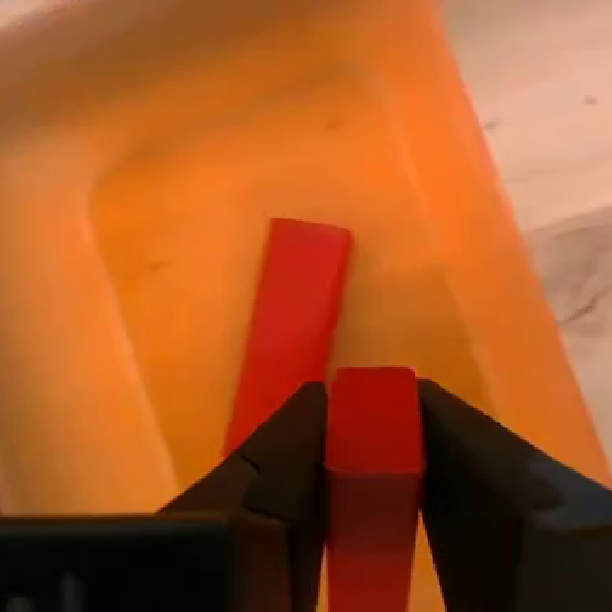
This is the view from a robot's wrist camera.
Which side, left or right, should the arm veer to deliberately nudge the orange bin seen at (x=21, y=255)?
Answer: left
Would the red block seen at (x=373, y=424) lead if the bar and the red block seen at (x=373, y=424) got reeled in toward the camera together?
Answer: yes
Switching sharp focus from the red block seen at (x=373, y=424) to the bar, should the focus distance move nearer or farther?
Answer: farther
